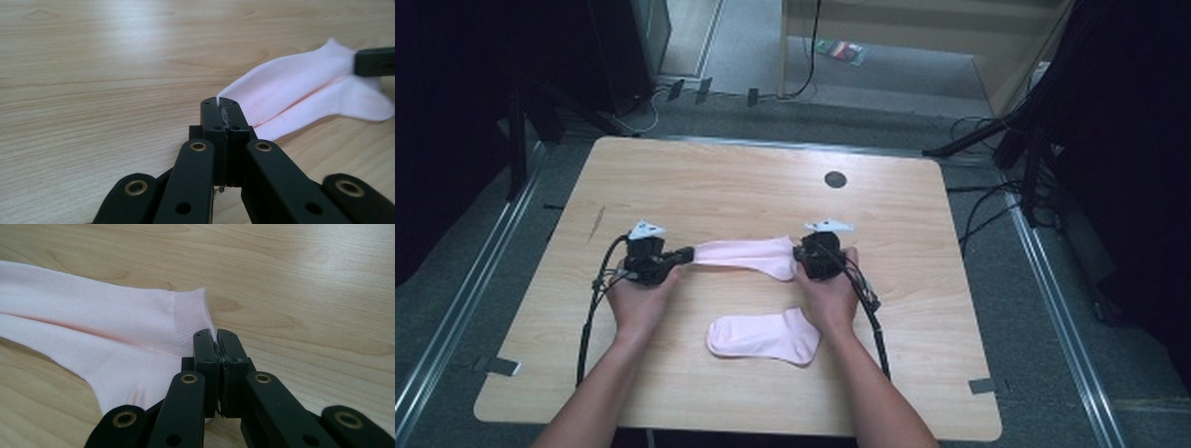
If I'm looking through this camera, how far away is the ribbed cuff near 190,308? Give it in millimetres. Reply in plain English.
Roughly 111 mm from the viewpoint.
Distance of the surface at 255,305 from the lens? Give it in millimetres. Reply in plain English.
130 mm or so.
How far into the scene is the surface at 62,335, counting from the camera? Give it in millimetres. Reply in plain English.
About 121 mm from the camera.
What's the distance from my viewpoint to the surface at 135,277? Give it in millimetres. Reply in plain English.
It's about 157 mm away.
